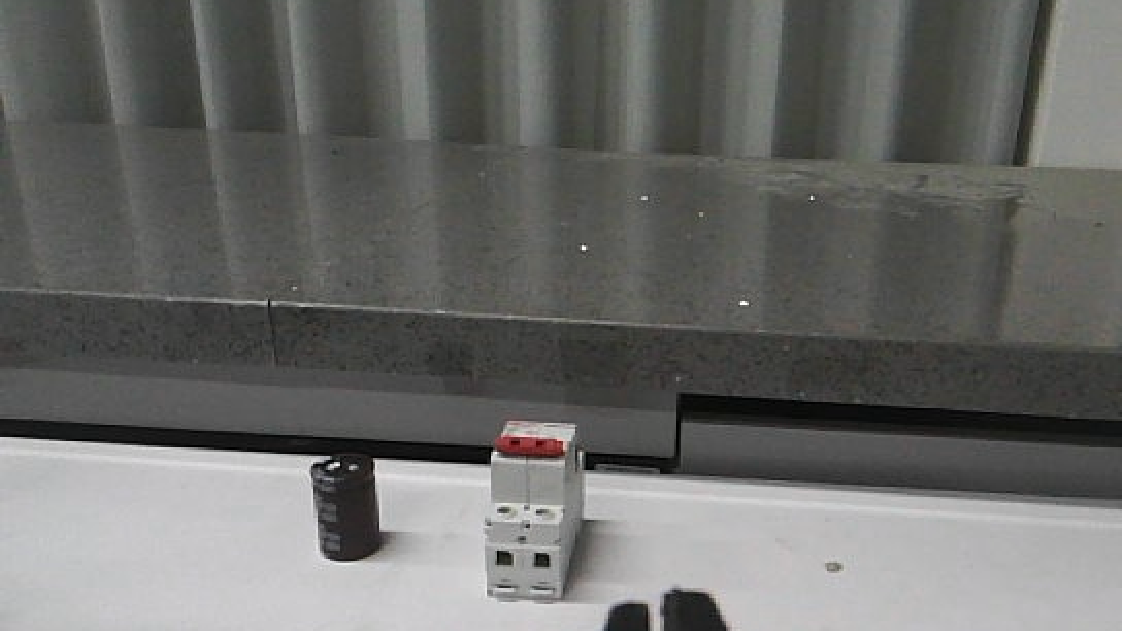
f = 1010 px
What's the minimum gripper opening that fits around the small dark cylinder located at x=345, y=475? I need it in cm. About 3 centimetres.
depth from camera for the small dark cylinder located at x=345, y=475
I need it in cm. About 49 centimetres.
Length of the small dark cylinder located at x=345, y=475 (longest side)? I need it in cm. About 5 centimetres.
